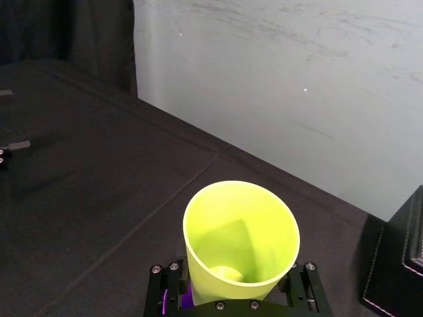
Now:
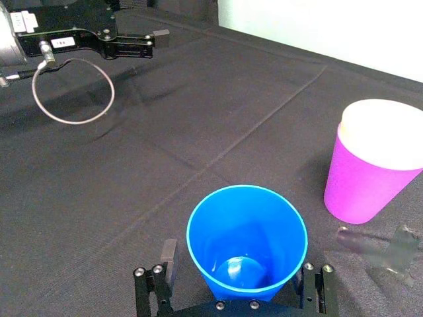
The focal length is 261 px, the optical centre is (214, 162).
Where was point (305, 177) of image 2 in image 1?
hidden
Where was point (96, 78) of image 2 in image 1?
out of view
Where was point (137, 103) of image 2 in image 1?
[9, 196]
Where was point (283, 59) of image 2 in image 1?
[181, 142]
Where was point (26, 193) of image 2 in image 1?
out of view
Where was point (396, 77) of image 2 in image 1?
[275, 171]
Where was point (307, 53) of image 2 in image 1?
[205, 137]
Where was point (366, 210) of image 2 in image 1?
out of view
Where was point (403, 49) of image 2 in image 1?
[297, 126]
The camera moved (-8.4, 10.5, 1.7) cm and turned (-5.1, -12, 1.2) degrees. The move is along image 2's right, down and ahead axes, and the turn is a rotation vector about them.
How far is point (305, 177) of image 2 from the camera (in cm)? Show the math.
Match in image 1: hidden, so can't triangulate
Depth ≈ 27.0 cm
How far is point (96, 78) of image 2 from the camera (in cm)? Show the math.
Match in image 1: out of view, so can't triangulate
Depth ≈ 44.4 cm
